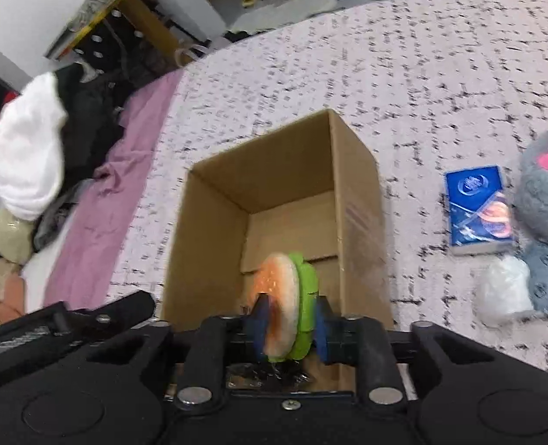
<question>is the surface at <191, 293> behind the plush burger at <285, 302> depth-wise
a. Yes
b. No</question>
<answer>a.</answer>
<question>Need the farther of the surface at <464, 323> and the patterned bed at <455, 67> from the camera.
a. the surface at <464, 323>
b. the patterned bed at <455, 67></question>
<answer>b.</answer>
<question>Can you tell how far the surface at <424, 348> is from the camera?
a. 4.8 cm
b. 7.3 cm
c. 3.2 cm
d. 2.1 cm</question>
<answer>b.</answer>
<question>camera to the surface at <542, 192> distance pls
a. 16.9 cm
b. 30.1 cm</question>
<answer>a.</answer>
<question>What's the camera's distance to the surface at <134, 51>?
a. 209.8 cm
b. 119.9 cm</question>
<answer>b.</answer>
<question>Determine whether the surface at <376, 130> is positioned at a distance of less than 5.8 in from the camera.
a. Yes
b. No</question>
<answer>b.</answer>
